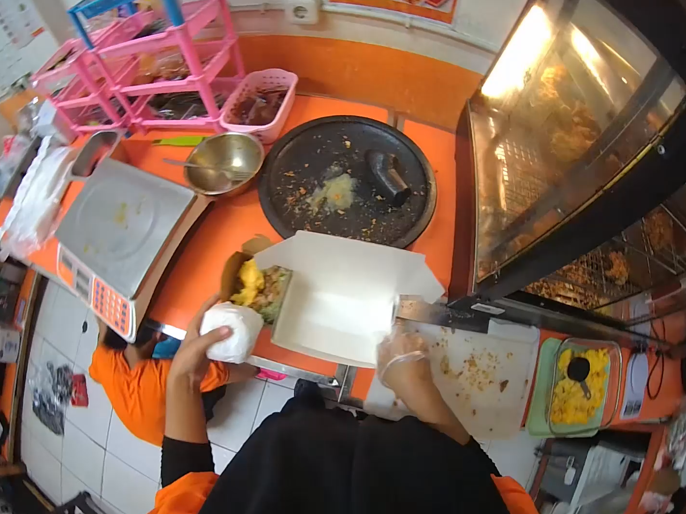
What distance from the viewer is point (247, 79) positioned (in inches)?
26.22

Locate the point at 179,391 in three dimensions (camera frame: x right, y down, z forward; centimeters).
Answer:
(-23.0, 19.4, 34.7)

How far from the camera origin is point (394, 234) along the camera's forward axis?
0.541 m

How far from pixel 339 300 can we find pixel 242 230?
1.029 ft

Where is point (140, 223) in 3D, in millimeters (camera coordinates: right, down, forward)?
(-373, -65, 459)

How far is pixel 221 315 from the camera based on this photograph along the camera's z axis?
36.7cm

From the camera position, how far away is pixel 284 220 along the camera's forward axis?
545 millimetres

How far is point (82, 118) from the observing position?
65.5 cm

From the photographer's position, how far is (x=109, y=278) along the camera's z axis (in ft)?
1.398

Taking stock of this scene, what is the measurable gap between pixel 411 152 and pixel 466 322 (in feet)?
1.206

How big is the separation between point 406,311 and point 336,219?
214 millimetres

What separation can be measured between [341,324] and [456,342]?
8.94 inches

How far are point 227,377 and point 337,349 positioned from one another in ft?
1.924

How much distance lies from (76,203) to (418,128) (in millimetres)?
860

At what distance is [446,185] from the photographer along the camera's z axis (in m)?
0.637

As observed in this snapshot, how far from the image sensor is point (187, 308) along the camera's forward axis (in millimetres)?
569

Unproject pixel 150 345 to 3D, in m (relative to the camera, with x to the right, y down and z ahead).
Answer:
(-0.607, 0.284, 0.774)

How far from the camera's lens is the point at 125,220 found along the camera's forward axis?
0.458 metres
